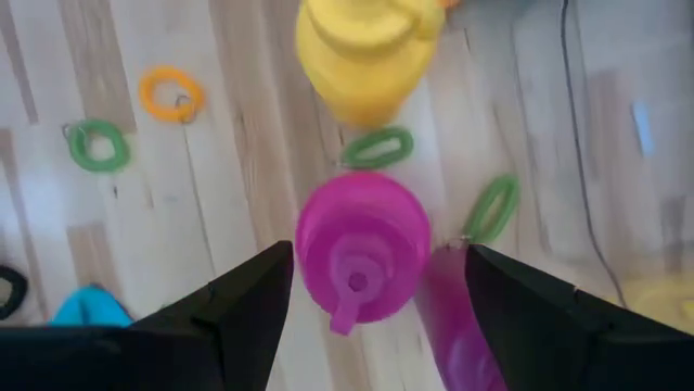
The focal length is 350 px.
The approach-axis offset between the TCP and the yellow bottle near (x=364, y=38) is 5 centimeters.
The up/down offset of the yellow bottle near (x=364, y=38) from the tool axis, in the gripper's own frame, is 6 centimeters up.
